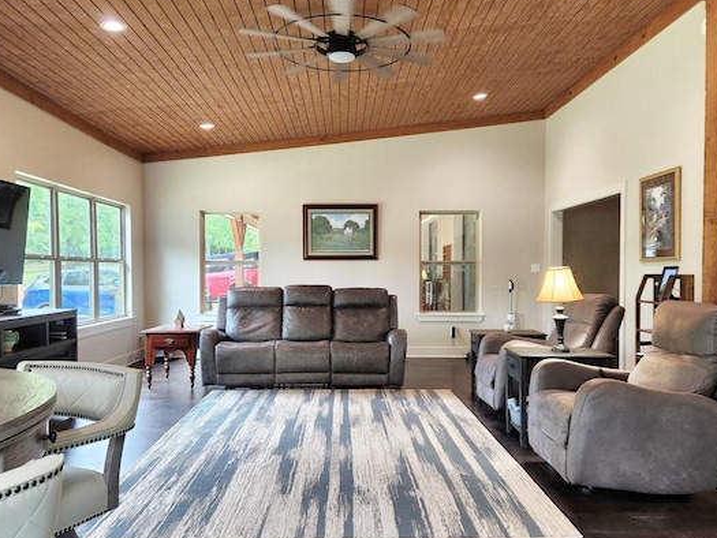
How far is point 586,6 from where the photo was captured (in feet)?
12.8

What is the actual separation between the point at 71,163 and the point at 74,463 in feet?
11.1

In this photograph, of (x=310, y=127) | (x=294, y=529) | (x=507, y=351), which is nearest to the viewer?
(x=294, y=529)

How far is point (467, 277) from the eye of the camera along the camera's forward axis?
23.5ft

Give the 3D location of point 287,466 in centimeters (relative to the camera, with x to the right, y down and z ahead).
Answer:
(-43, 119, 295)

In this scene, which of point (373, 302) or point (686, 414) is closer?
point (686, 414)

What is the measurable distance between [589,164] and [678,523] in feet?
13.9

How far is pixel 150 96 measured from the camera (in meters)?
4.79

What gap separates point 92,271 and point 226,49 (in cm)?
328

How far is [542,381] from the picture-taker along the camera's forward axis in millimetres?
3198

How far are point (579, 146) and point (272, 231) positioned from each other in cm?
400

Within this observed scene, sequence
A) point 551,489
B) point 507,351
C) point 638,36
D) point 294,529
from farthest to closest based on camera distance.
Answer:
point 638,36 > point 507,351 > point 551,489 > point 294,529

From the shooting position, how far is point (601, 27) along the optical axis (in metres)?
4.39

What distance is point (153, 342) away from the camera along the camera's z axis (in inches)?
196

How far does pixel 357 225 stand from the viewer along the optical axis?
6.98 meters

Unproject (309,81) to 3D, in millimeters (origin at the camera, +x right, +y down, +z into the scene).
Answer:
(-477, -1796, 4818)

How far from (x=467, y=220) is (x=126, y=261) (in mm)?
4730

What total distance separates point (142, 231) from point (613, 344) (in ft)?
19.5

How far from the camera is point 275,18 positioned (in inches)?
141

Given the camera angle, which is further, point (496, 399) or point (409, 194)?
point (409, 194)

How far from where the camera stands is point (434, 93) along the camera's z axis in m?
5.62

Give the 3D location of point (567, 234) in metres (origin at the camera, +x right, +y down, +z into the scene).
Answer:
(2.92, -0.48, 7.16)

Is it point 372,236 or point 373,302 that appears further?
point 372,236
